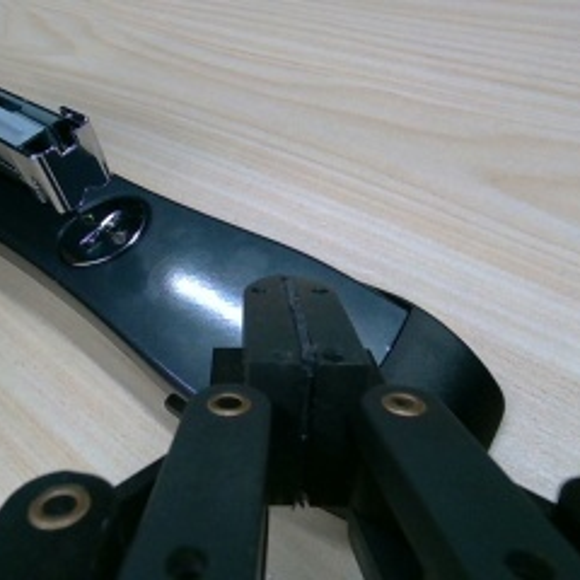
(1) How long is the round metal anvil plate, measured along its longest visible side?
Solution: 2.7cm
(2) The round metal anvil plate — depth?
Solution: 14.6cm
